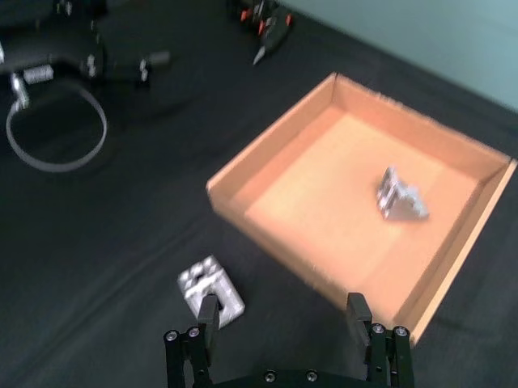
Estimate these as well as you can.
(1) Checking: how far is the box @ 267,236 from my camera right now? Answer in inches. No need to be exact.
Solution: In camera coordinates, the box @ 267,236 has a depth of 10 inches.
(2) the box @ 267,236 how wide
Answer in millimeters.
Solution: The estimated width of the box @ 267,236 is 202 millimeters.
